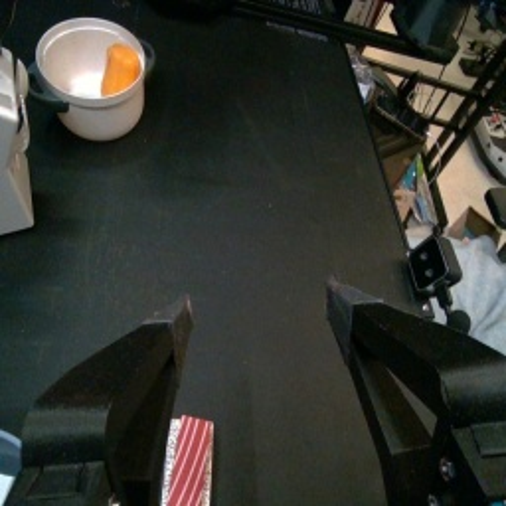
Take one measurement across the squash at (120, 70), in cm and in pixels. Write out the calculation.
True size ≈ 3.9 cm
Edge pixels: (106, 68), (139, 74)
Size in pixels = √((139 - 106)² + (74 - 68)²) = 34 px
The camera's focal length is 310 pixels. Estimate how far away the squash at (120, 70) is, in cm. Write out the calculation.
Distance from the camera = focal length × true size / size in pixels = 310 × 3.9 / 34 = 35.6 cm
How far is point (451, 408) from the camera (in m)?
0.07
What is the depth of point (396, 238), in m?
0.43
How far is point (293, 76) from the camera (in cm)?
52.9
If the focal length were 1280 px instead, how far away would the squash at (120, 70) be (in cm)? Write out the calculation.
Distance from the camera = focal length × true size / size in pixels = 1280 × 3.9 / 34 = 146.8 cm
